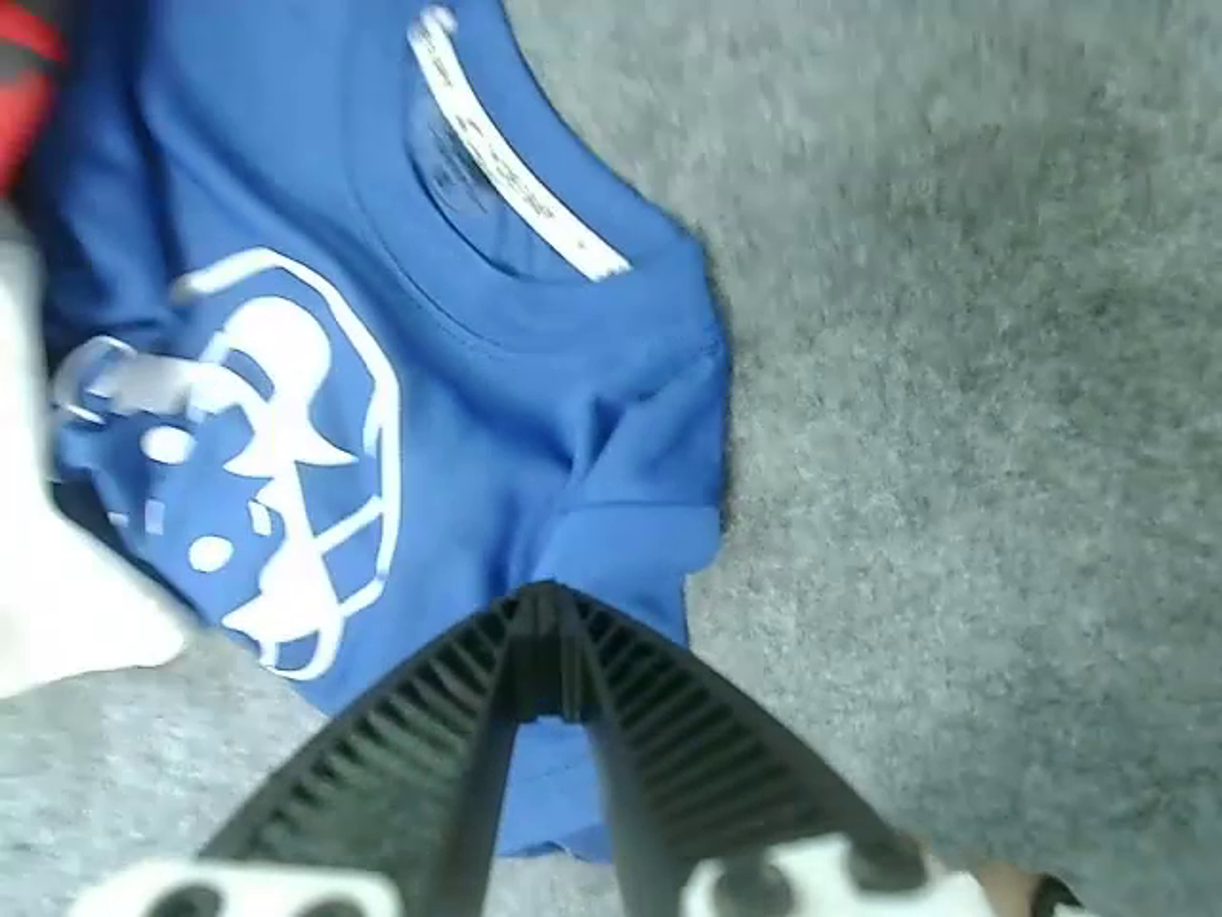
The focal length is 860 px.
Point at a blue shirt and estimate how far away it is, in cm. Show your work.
Position in the image: (499, 384)
Opposite edges: (52, 356), (724, 356)
Span in pixels = 724 − 52 = 672 px
True span ≈ 19.3 cm
Distance from the camera = focal length × true span / span in pixels = 860 × 19.3 / 672 = 24.7 cm
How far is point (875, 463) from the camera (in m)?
0.241
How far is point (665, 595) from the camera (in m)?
0.247
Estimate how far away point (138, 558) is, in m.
0.256
